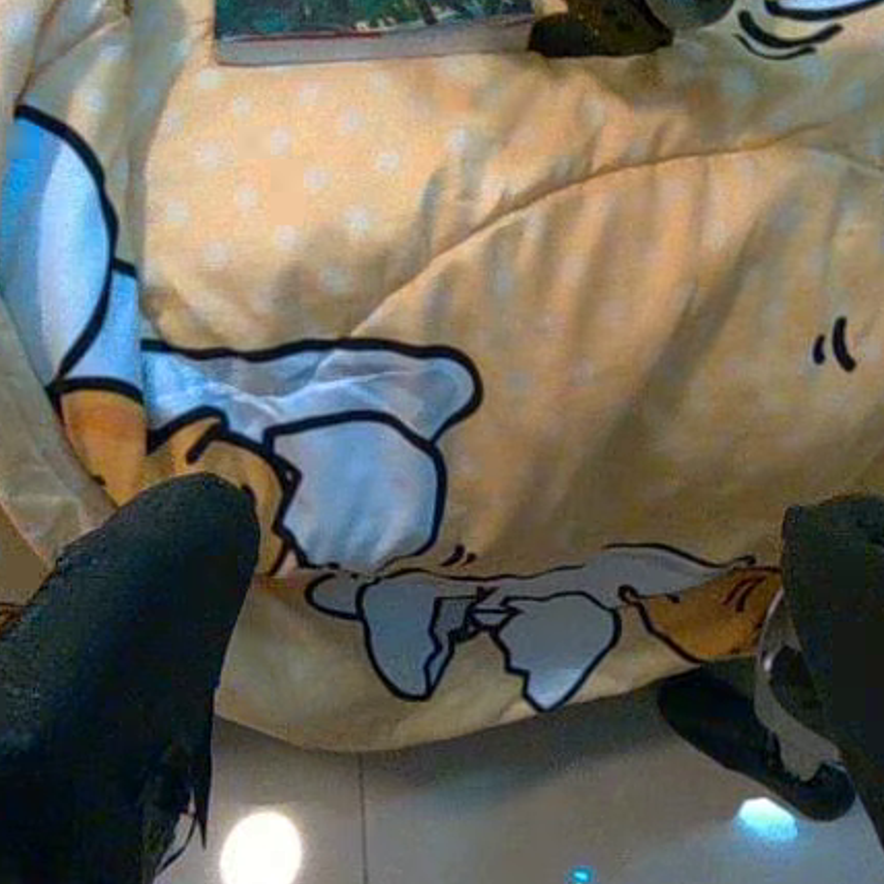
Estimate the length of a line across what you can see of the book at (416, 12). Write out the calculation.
Physical span: about 13.8 cm
Endpoints: (217, 12), (533, 12)
Span in the image = 533 - 217 = 316 px
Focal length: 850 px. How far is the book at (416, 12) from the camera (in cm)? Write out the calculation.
Depth = focal length * physical span / span in the image = 850 * 13.8 / 316 = 37.1 cm
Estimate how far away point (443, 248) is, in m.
0.34
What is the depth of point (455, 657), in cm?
61.9
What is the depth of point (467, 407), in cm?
37.9
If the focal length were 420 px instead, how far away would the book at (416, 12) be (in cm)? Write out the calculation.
Depth = focal length * physical span / span in the image = 420 * 13.8 / 316 = 18.3 cm
